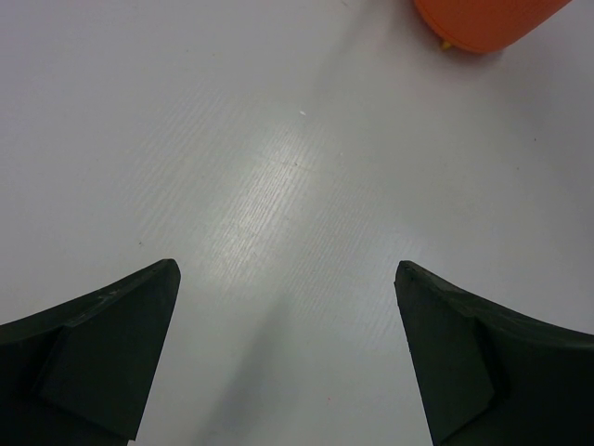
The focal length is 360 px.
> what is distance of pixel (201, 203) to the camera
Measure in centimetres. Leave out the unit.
27.6
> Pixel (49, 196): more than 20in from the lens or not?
No.
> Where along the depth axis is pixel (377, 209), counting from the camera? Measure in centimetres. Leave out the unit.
31.8
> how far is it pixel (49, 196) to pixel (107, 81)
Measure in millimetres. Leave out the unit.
96
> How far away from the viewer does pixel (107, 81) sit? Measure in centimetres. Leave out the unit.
27.1
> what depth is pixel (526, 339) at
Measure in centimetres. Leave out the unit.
6.6
